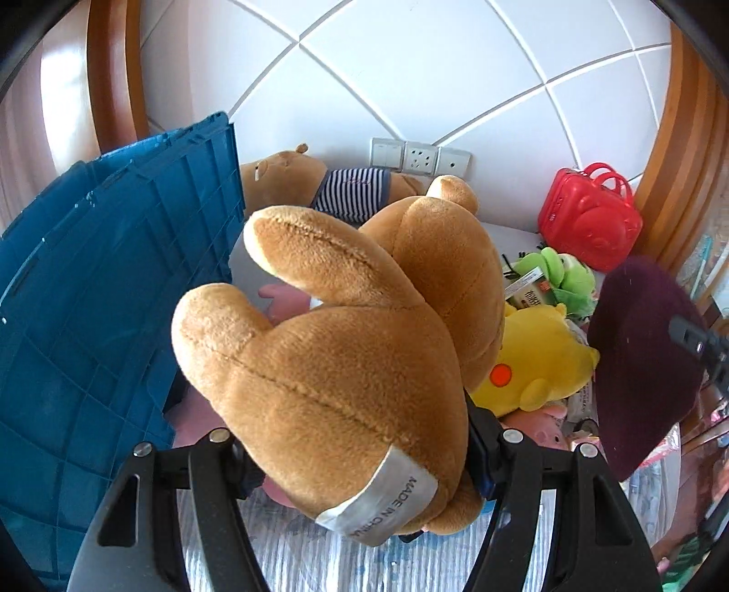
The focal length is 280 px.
Tell me how far into the scene the brown teddy bear seen at 356,346 sits, measured from the camera. Reply in plain English.

The picture puts the brown teddy bear seen at 356,346 at a depth of 2.8 inches.

Is point 159,271 in front of point 224,263, as seen from the camera? Write 1 for yes and 0 for no.

1

If you measured straight from the brown teddy bear seen at 356,346 to point 566,191 with a ruler, what would you get? Reply in plain English.

The brown teddy bear seen at 356,346 and point 566,191 sit about 29.0 inches from each other.

How far does the camera sit from point 566,191? Reply in plain English.

Relative to the camera, point 566,191 sits at a depth of 20.3 inches.

Is point 444,462 out past 4.1 inches from the camera? Write 1 for yes and 0 for no.

0

Tell me how far into the scene point 391,353 sits, measured from the camera. Reply in plain English.

Measured from the camera, point 391,353 is 2.8 inches away.

What's the range from the camera to point 140,369? Reply in plain English.

Point 140,369 has a depth from the camera of 7.3 inches.

how far away is point 202,357 from the camera in this shot
Reply in plain English.

The picture puts point 202,357 at a depth of 2.7 inches.

